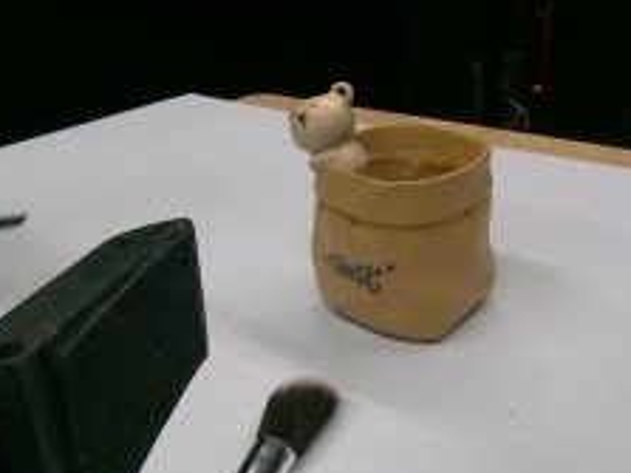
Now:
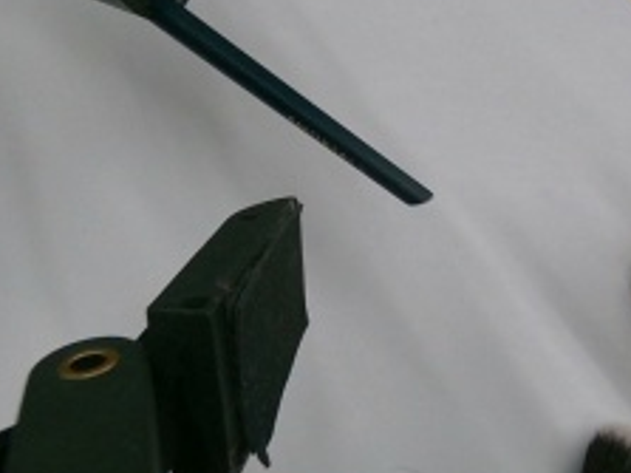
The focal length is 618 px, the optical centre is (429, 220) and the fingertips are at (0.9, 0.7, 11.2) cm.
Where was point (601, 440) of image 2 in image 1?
[271, 399]
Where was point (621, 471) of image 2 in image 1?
[278, 408]
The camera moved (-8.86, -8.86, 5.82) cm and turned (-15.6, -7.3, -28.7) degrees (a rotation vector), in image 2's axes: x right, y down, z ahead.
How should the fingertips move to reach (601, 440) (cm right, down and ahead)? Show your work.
In image 1: (271, 399)
Lens distortion: small
Without the rotation = (271, 399) rotated by (15.6, 7.3, 28.7) degrees = (330, 157)
Parallax in y = 157 − 440 = -283 px
Pixels from centre = 157 − 220 = -63 px
Depth = (focal length × move down − pixels from centre × move ahead) ÷ parallax = (618 × (-8.86) − (-63) × 5.82) ÷ (-283) = (-5475.48 − (-366.66)) ÷ (-283) = -5108.82 ÷ (-283) = 18.1 cm
Right of the camera = (x − centre x) × depth ÷ focal length = (601 − 429) × 18.1 ÷ 618 = 5.0 cm
Down from the camera = (y − centre y) × depth ÷ focal length = (440 − 220) × 18.1 ÷ 618 = 6.4 cm
From the fingertips = (right, down, depth) − fingertips = (5.0, 6.4, 18.1) − (0.9, 0.7, 11.2) = (4.1, 5.7, 6.9) cm
If I closed now, would that point be between the fingertips? no
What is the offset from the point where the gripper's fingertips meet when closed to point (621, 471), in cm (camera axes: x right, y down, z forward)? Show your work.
In image 1: (278, 408)
Lens distortion: small
Without the rotation = (278, 408) rotated by (15.6, 7.3, 28.7) degrees = (333, 168)
Parallax in y = 168 − 471 = -303 px
Pixels from centre = 168 − 220 = -52 px
Depth = (focal length × move down − pixels from centre × move ahead) ÷ parallax = (618 × (-8.86) − (-52) × 5.82) ÷ (-303) = (-5475.48 − (-302.64)) ÷ (-303) = -5172.84 ÷ (-303) = 17.1 cm
Right of the camera = (x − centre x) × depth ÷ focal length = (621 − 429) × 17.1 ÷ 618 = 5.3 cm
Down from the camera = (y − centre y) × depth ÷ focal length = (471 − 220) × 17.1 ÷ 618 = 6.9 cm
From the fingertips = (right, down, depth) − fingertips = (5.3, 6.9, 17.1) − (0.9, 0.7, 11.2) = (4.4, 6.2, 5.9) cm
If I closed now, would that point be between the fingertips? no
